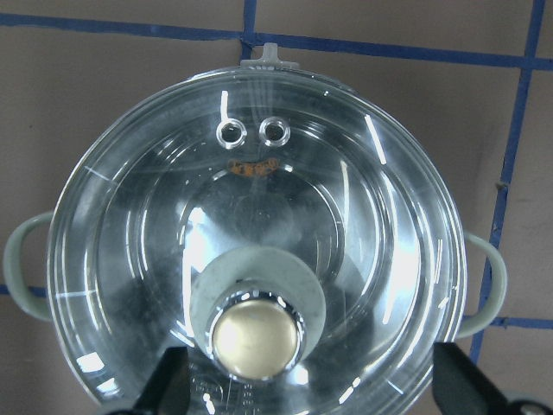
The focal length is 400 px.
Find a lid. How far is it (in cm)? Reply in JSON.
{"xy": [169, 238], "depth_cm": 27.4}
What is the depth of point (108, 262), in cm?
25.0
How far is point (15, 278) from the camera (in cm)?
24.8
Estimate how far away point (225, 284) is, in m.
0.196
